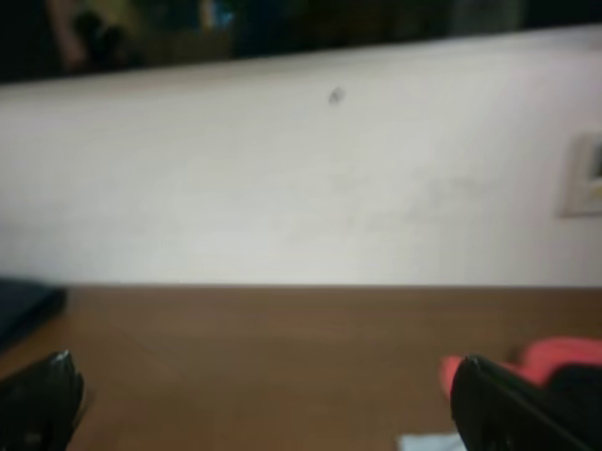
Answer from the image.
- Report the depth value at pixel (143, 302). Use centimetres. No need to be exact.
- about 72cm
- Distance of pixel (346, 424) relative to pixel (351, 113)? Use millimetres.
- about 428mm
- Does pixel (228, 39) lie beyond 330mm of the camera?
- yes
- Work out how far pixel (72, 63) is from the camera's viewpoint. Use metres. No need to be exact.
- about 0.63m
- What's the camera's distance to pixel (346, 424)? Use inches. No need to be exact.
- about 19in
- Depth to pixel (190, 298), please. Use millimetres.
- about 730mm
